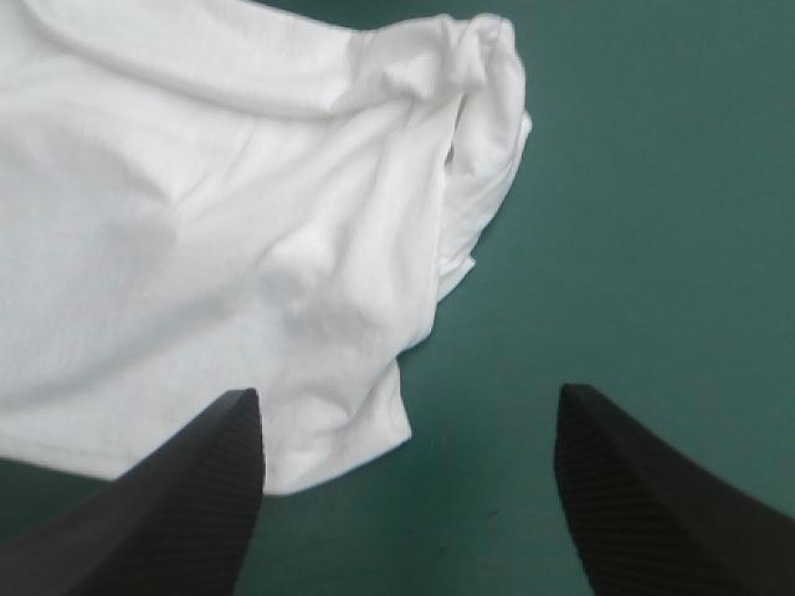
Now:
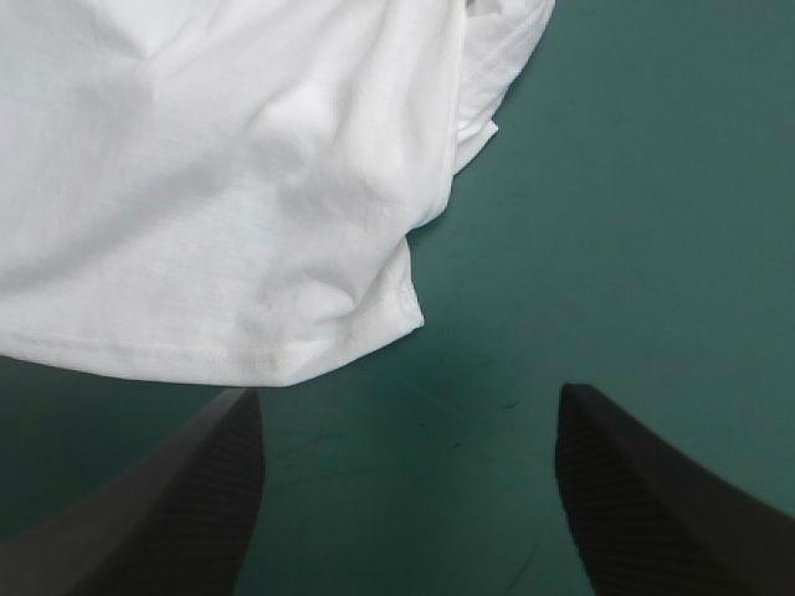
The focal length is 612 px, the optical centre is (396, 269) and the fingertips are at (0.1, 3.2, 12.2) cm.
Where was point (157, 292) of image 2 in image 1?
[170, 404]
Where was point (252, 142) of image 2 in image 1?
[261, 275]
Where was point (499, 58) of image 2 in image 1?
[474, 208]
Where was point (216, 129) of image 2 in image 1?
[230, 264]
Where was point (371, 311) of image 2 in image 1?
[364, 424]
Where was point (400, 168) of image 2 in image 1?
[390, 299]
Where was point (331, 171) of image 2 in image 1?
[329, 301]
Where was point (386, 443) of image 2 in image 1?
[377, 550]
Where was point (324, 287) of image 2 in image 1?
[322, 402]
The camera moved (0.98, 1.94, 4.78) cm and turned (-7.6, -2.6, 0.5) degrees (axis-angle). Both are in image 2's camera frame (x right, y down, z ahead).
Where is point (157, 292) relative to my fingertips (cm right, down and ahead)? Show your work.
Match in image 1: (170, 404)
Lens distortion: small
With the camera's turn undone = (170, 404) rotated by (7.6, 2.6, -0.5) degrees = (206, 321)
Parallax in x = 206 - 157 = 49 px
Pixels from centre = 206 - 396 = -190 px
Depth = (focal length × move right - pixels from centre × move ahead) / parallax = (612 × 0.98 - (-190) × 4.78) / 49 = (599.76 - (-908.2)) / 49 = 1507.96 / 49 = 30.8 cm
Right of the camera = (x - centre x) × depth / focal length = (157 - 396) × 30.8 / 612 = -12.0 cm
Down from the camera = (y - centre y) × depth / focal length = (292 - 269) × 30.8 / 612 = 1.2 cm
From the fingertips = (right, down, depth) - fingertips = (-12.0, 1.2, 30.8) - (0.1, 3.2, 12.2) = (-12.1, -2.0, 18.6) cm
Would closing now pinch that exact spot? no
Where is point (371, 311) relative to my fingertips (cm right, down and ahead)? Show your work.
Match in image 1: (364, 424)
Lens distortion: small
With the camera's turn undone = (364, 424) rotated by (7.6, 2.6, -0.5) degrees = (393, 340)
Parallax in y = 340 - 311 = 29 px
Pixels from centre = 340 - 269 = 71 px
Depth = (focal length × move down - pixels from centre × move ahead) / parallax = (612 × 1.94 - 71 × 4.78) / 29 = (1187.28 - 339.38) / 29 = 847.9 / 29 = 29.2 cm
Right of the camera = (x - centre x) × depth / focal length = (371 - 396) × 29.2 / 612 = -1.2 cm
Down from the camera = (y - centre y) × depth / focal length = (311 - 269) × 29.2 / 612 = 2.0 cm
From the fingertips = (right, down, depth) - fingertips = (-1.2, 2.0, 29.2) - (0.1, 3.2, 12.2) = (-1.3, -1.2, 17.0) cm
Would closing now pinch that exact spot? no
